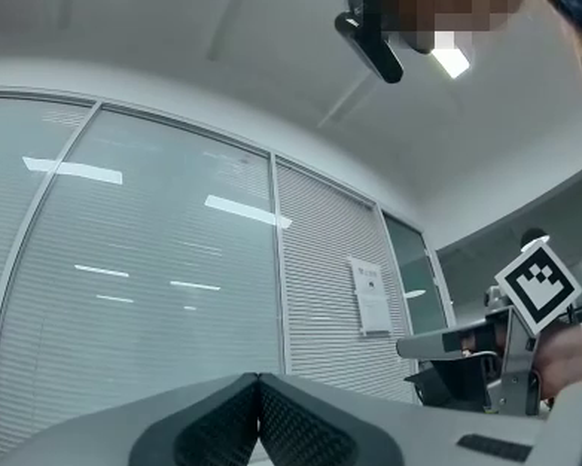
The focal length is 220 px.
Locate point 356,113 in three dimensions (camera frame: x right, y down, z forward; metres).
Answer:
(0.762, -1.366, 2.482)

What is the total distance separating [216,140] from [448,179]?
111.01 inches

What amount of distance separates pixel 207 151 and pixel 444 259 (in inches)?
113.97

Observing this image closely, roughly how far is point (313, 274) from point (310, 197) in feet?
1.90

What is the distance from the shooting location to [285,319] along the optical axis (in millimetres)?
955

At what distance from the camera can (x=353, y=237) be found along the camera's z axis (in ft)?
5.33

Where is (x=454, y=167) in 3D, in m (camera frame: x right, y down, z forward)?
(2.094, -0.882, 2.626)

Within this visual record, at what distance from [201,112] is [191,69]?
0.67 m

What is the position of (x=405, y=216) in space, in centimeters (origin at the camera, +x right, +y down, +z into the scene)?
(129.2, -20.6, 247.7)

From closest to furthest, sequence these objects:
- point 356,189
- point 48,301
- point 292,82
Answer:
point 48,301
point 356,189
point 292,82

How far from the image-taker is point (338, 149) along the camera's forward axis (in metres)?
2.27

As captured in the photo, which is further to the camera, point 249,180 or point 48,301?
point 249,180

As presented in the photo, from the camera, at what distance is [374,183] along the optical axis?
2390 millimetres

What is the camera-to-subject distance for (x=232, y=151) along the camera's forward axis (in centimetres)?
134.1

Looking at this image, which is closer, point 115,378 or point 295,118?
point 115,378

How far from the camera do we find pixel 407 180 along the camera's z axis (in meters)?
3.14

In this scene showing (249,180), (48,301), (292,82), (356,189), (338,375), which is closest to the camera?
(48,301)

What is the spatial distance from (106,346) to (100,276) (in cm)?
25.1

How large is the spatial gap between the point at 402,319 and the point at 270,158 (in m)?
1.48

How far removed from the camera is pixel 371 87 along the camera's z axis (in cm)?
222.0

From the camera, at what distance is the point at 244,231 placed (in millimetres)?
1085

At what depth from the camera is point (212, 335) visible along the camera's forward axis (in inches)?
29.46

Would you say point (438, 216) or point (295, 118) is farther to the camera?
point (438, 216)
